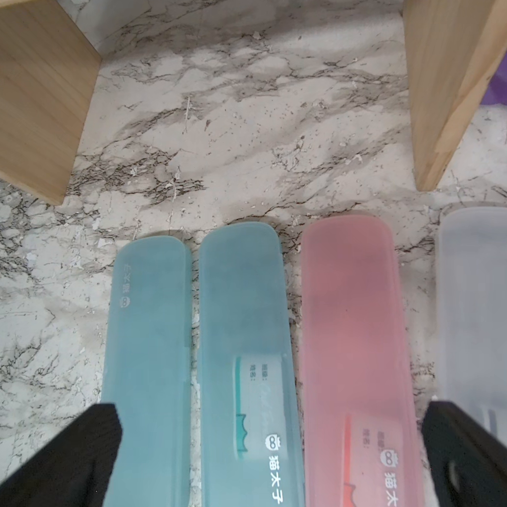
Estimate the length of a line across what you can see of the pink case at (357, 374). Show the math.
Actual size ≈ 7.8 cm
Edge pixels: (302, 378), (410, 372)
Apparent size = √((410 − 302)² + (378 − 372)²) = 108 px
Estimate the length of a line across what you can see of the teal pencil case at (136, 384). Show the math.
Actual size ≈ 7.8 cm
Edge pixels: (102, 384), (190, 385)
Apparent size = √((190 − 102)² + (385 − 384)²) = 88 px
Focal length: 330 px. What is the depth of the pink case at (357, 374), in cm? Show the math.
Distance = focal length × actual size / apparent size = 330 × 7.8 / 108 = 23.8 cm
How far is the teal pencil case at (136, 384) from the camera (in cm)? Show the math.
Distance = focal length × actual size / apparent size = 330 × 7.8 / 88 = 29.2 cm
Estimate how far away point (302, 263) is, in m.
0.284
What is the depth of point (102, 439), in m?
0.091
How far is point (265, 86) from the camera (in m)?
0.359
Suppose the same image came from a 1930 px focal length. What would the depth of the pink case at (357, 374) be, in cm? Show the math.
Distance = focal length × actual size / apparent size = 1930 × 7.8 / 108 = 139.4 cm
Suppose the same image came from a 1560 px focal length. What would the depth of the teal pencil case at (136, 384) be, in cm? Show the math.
Distance = focal length × actual size / apparent size = 1560 × 7.8 / 88 = 138.3 cm
